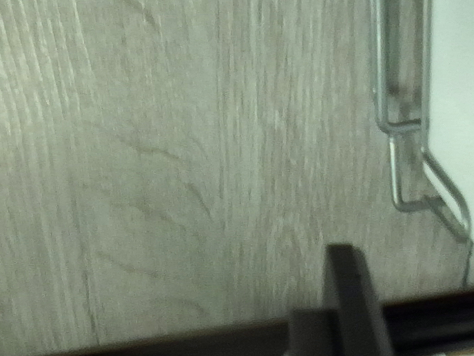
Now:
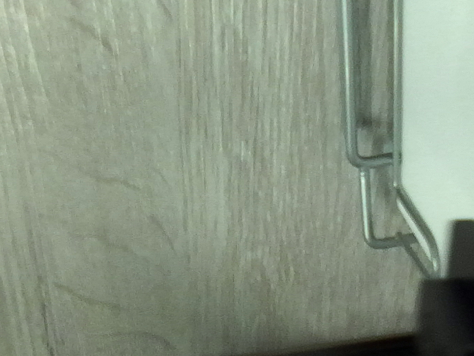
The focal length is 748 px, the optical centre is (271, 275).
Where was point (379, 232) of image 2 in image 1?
[406, 196]
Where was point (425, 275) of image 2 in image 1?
[454, 236]
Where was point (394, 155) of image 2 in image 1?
[421, 121]
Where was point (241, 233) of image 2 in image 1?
[273, 200]
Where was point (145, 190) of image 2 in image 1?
[184, 160]
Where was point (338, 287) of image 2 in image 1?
[364, 251]
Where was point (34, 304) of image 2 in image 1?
[76, 272]
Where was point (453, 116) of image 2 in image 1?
out of view
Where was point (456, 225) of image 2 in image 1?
moved
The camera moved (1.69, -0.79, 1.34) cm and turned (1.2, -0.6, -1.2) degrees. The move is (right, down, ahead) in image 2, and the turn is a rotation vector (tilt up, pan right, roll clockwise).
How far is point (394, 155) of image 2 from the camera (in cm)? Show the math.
In image 1: (421, 121)
Lens distortion: small
With the camera's turn undone = (421, 121) rotated by (-1.2, 0.6, 1.2) degrees = (432, 140)
Shift in x = 432 − 394 = 38 px
Pixels from centre = 432 − 271 = 161 px
Depth = (focal length × move right − pixels from centre × move ahead) / shift = (748 × 1.69 − 161 × 1.34) / 38 = (1264.12 − 215.74) / 38 = 1048.38 / 38 = 27.6 cm
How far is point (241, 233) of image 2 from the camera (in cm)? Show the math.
In image 1: (273, 200)
Lens distortion: small
With the camera's turn undone = (273, 200) rotated by (-1.2, 0.6, 1.2) degrees = (282, 216)
Shift in x = 282 − 241 = 41 px
Pixels from centre = 282 − 271 = 11 px
Depth = (focal length × move right − pixels from centre × move ahead) / shift = (748 × 1.69 − 11 × 1.34) / 41 = (1264.12 − 14.74) / 41 = 1249.38 / 41 = 30.5 cm
